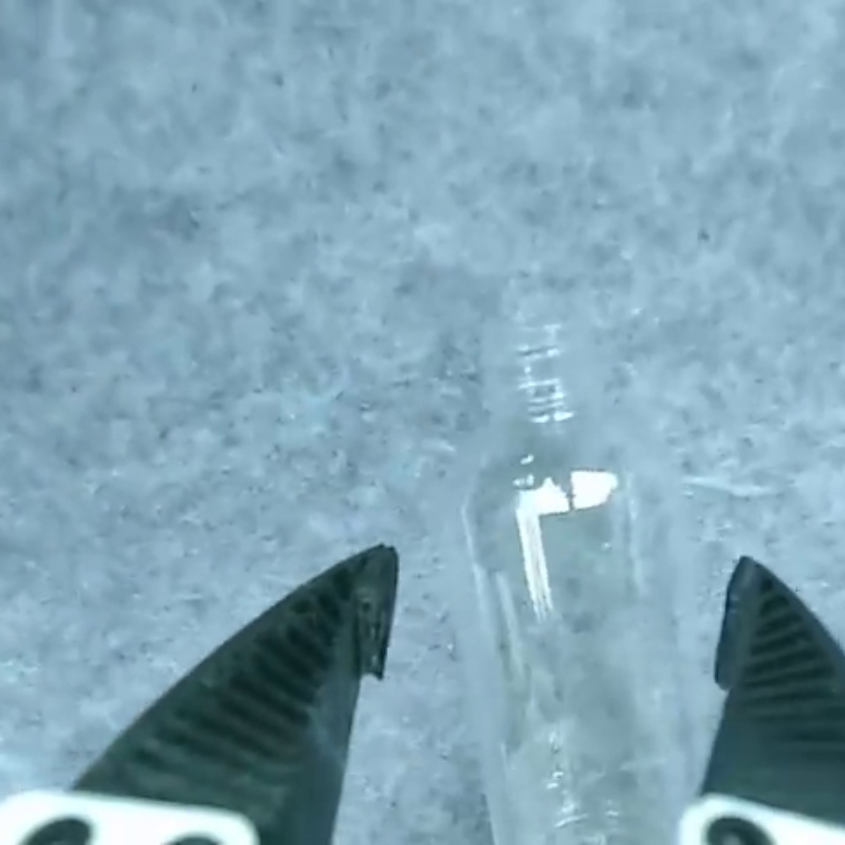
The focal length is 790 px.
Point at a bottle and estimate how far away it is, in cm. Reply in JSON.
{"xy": [567, 629], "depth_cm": 15.5}
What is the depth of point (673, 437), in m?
0.149
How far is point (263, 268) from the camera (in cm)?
13.9
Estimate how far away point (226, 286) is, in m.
0.140
